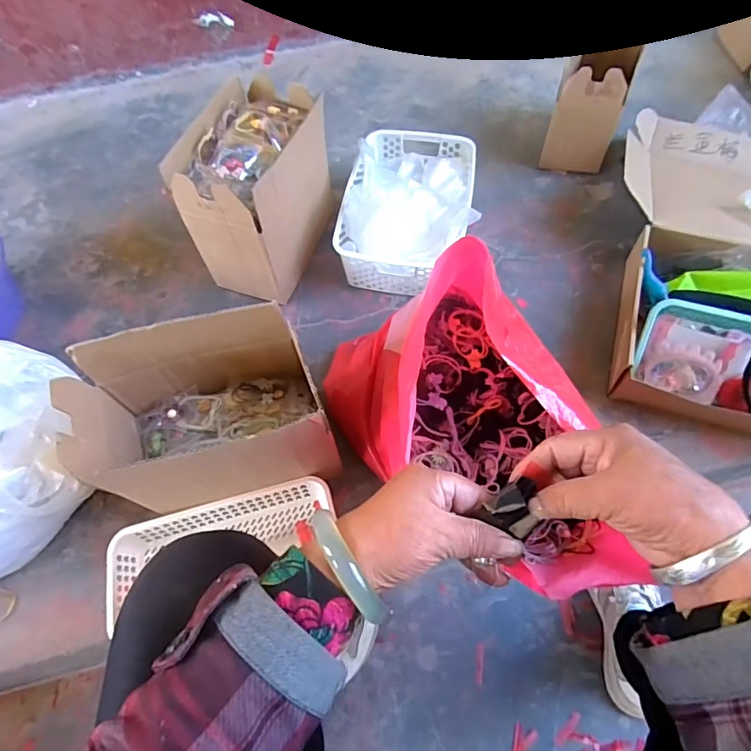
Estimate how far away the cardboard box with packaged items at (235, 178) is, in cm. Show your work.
Edges: (262, 78), (262, 300)
Physical size ~ 34.7 cm
Size in the image = 300 - 78 = 222 px
Focal length ~ 480 px
Depth = focal length * physical size / size in the image = 480 * 34.7 / 222 = 75.0 cm
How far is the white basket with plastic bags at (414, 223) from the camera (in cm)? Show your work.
Edges: (407, 130), (407, 296)
Physical size ~ 27.9 cm
Size in the image = 296 - 130 = 166 px
Depth = focal length * physical size / size in the image = 480 * 27.9 / 166 = 80.7 cm
